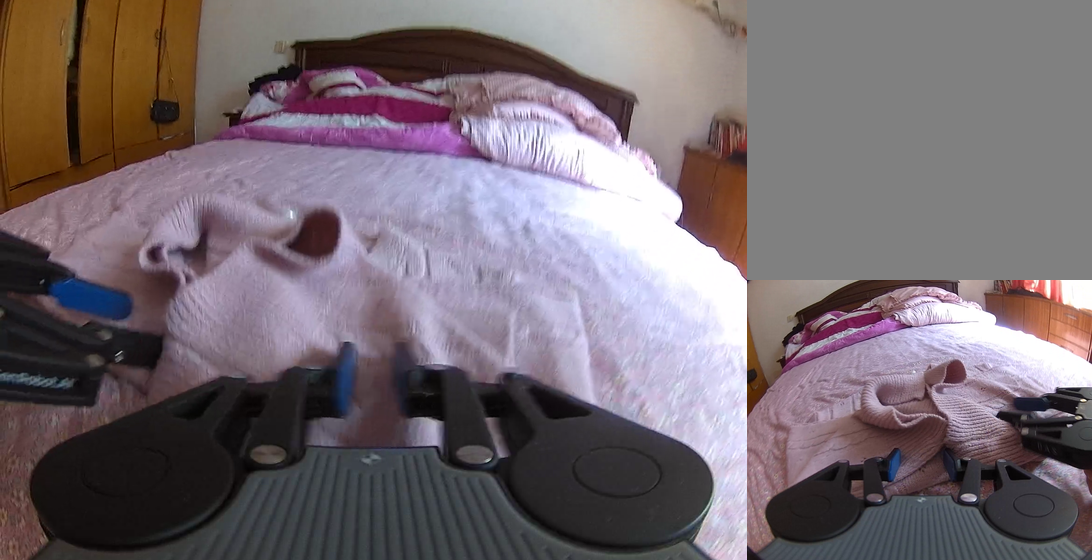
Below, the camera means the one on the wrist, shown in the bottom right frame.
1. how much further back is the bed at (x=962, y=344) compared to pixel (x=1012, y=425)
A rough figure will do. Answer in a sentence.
My estimate is 42cm.
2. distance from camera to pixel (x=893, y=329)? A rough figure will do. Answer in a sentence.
It's 103cm away.
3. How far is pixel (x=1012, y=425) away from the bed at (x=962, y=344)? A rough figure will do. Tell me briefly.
approx 51cm
